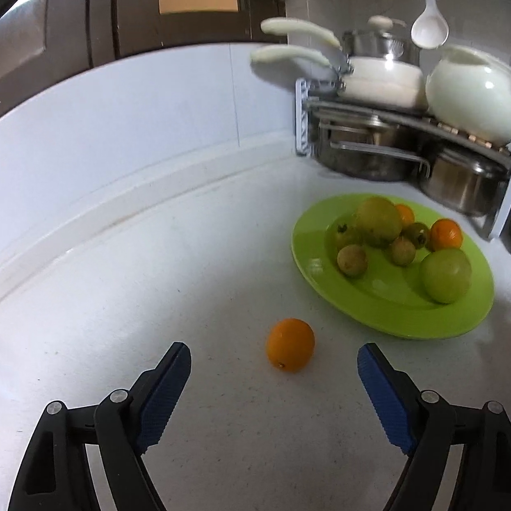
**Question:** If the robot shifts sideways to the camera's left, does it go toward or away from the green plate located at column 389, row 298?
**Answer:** away from

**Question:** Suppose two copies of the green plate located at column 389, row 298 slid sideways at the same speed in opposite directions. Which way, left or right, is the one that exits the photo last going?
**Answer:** left

